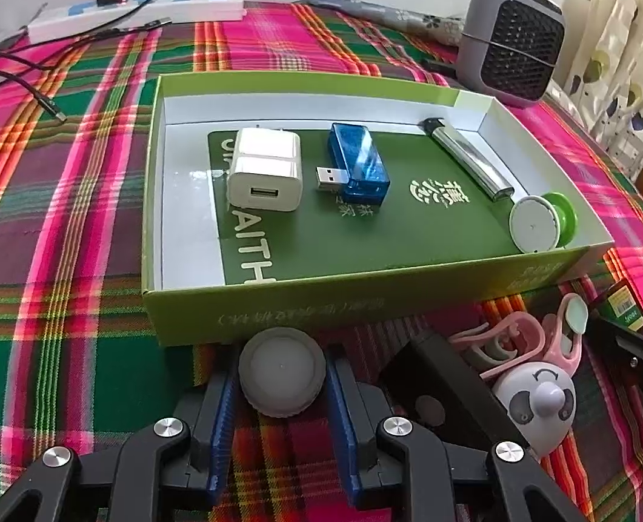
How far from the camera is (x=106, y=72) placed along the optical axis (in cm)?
23.8

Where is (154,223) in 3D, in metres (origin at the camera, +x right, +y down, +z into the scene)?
(-0.063, -0.014, 0.132)

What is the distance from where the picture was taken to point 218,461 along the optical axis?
2.75 inches

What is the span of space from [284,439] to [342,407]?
3.8cm

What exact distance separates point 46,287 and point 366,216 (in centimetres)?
15.2

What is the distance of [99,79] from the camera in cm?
23.0

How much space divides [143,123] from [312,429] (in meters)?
0.20

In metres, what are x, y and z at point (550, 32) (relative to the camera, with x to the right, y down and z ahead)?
(0.240, -0.226, 0.272)

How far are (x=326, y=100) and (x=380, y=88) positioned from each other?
0.123ft

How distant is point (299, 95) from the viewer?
0.21 meters

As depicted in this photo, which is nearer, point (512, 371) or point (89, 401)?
point (89, 401)

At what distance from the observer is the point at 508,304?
0.17 metres

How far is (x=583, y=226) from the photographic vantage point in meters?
0.19

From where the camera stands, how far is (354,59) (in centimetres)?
32.7

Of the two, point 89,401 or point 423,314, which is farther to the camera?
point 423,314

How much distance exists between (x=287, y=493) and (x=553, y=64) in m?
0.43

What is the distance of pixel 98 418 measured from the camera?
0.10 m

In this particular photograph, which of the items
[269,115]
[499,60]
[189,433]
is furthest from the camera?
[499,60]

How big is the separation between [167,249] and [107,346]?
4.8cm

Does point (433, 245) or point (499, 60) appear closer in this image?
point (433, 245)

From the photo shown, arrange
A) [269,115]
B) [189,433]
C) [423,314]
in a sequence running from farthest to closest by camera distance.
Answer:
1. [269,115]
2. [423,314]
3. [189,433]

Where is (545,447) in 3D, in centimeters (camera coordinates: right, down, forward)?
(9.1, 7.2, 11.5)

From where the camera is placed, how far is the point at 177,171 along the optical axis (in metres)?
0.18
